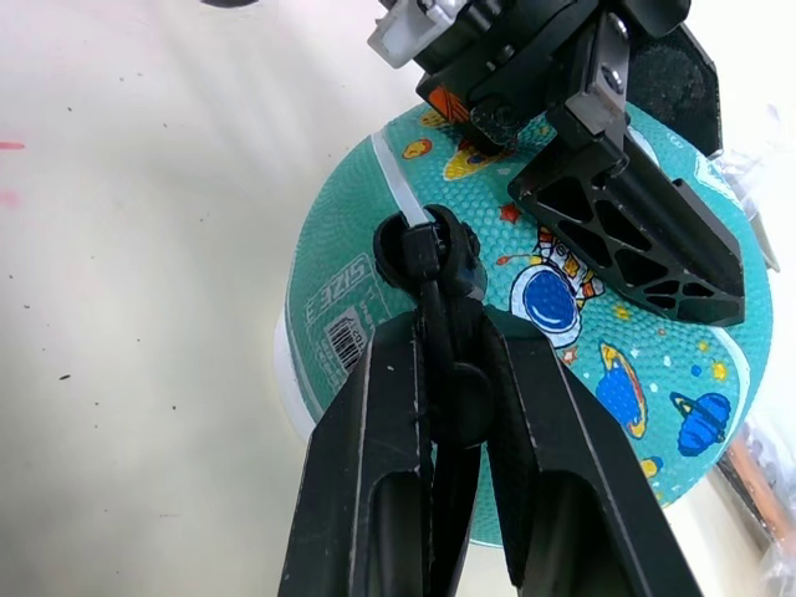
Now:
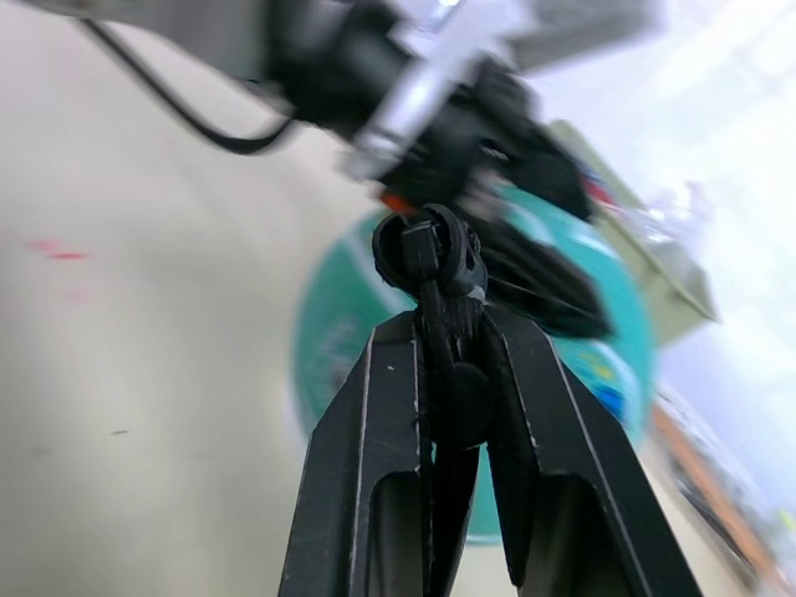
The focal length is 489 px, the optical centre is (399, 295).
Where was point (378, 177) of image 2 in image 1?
[420, 54]
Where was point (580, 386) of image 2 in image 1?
on the gripper
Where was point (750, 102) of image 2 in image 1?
out of view
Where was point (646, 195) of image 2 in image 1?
hidden
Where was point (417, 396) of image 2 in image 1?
on the gripper
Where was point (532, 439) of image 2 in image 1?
on the gripper
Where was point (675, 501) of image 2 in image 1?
hidden
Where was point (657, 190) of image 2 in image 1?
hidden
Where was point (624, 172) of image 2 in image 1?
hidden
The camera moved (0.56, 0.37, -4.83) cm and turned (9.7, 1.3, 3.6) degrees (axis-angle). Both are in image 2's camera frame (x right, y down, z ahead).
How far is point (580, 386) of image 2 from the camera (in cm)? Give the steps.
Match in image 1: it moves with the camera, so can't triangulate
Depth ≈ 6.8 cm
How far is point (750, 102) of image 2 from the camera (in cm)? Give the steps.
Match in image 1: out of view, so can't triangulate
Depth ≈ 64.9 cm
